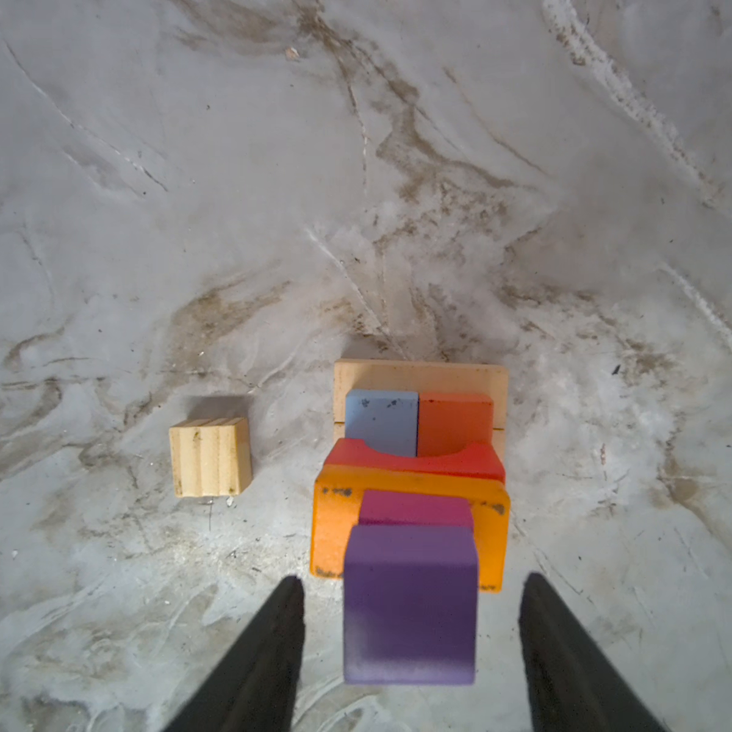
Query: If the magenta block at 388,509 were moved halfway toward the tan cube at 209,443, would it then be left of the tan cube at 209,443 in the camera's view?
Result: no
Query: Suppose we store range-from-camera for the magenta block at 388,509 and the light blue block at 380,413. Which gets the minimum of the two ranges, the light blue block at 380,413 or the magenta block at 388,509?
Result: the magenta block
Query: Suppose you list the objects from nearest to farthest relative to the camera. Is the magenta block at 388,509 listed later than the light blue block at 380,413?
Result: no
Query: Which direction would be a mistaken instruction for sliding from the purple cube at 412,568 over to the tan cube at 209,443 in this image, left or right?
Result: right
